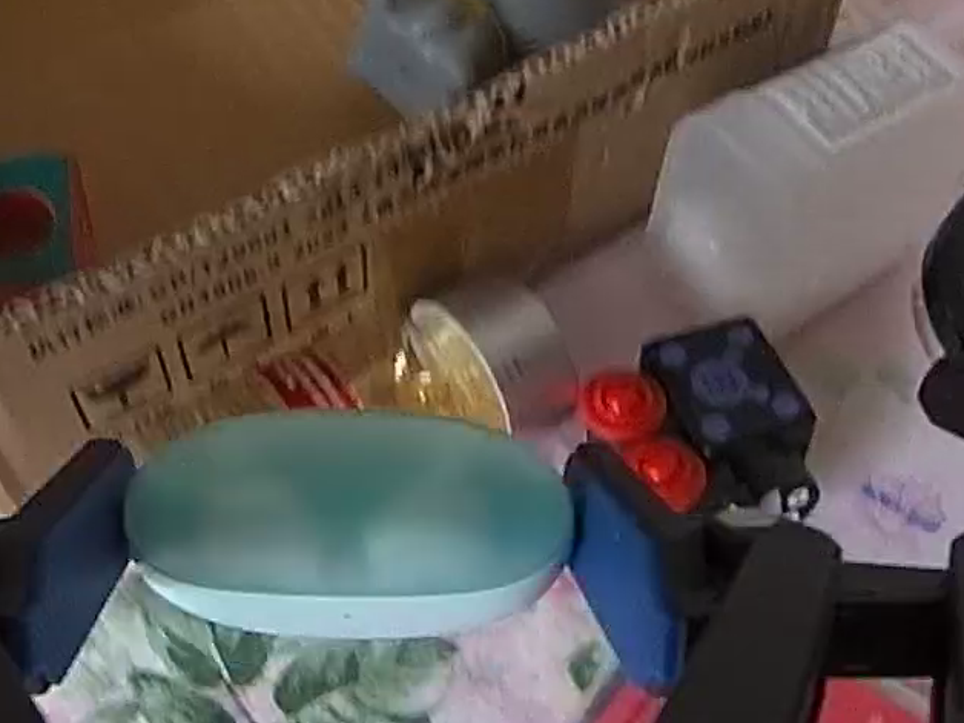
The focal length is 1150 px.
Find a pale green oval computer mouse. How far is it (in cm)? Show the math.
Location: (318, 524)
Edges: (126, 524), (571, 524)
Apparent span = 571 - 126 = 445 px
Real span ~ 5.3 cm
Depth = focal length * real span / apparent span = 1150 * 5.3 / 445 = 13.7 cm
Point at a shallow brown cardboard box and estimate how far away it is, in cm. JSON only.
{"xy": [267, 206], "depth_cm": 21.2}
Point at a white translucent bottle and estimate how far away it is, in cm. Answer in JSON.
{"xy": [812, 178], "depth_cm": 23.6}
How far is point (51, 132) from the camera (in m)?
0.311
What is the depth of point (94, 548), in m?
0.120
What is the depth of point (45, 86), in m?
0.323
